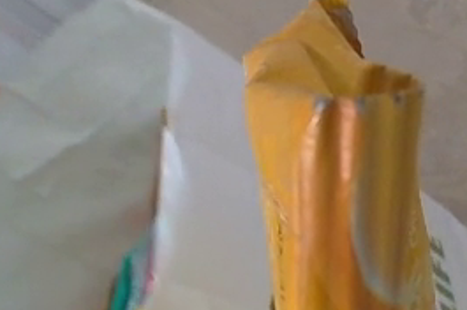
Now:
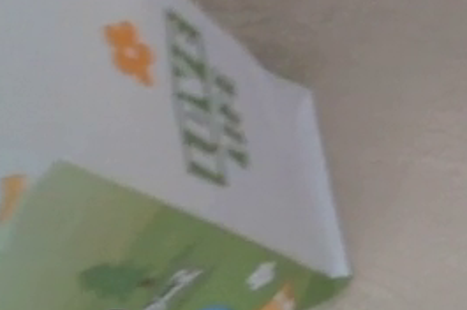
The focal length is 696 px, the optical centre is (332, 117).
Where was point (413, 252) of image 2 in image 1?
out of view
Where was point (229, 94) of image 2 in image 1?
[440, 255]
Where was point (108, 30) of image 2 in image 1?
hidden
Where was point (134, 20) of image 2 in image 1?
hidden
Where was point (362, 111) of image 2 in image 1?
out of view
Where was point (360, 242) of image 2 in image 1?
out of view
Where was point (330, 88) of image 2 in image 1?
out of view
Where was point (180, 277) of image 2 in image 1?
out of view
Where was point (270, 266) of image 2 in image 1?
out of view
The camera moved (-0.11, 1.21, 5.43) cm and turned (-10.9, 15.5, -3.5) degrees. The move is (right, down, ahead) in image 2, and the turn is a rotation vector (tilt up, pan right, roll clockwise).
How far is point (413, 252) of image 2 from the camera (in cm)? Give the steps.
Same point in image 1: out of view, so can't triangulate
Depth by eye ≈ 34.1 cm
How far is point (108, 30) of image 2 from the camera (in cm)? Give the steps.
Same point in image 1: hidden, so can't triangulate
Depth by eye ≈ 22.3 cm
